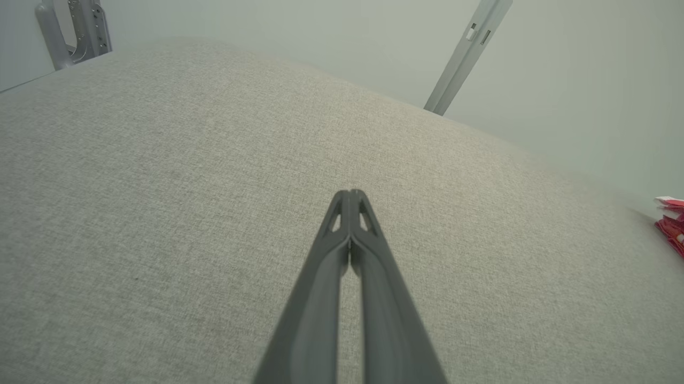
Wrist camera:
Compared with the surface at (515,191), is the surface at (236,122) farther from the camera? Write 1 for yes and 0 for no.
0

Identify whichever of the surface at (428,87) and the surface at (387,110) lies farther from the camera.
surface at (428,87)

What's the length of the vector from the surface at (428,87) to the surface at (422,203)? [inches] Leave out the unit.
22.7

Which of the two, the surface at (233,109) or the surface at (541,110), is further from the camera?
surface at (541,110)

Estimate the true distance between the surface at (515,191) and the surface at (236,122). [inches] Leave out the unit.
12.9

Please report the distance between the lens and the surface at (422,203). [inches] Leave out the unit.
9.7

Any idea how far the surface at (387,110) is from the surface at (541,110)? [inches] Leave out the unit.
23.9

